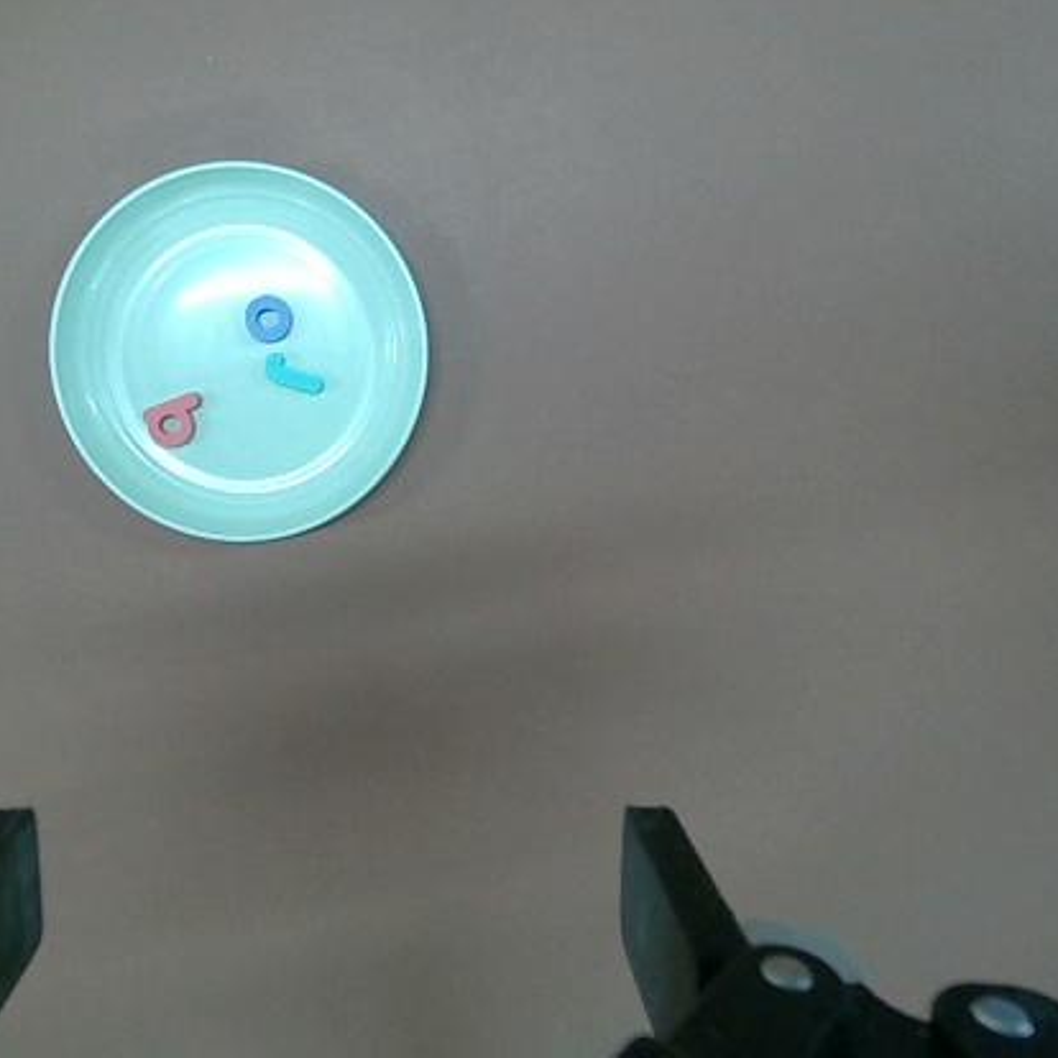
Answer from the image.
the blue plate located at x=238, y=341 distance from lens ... 53.5 cm.
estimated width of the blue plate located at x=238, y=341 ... 19.8 cm.
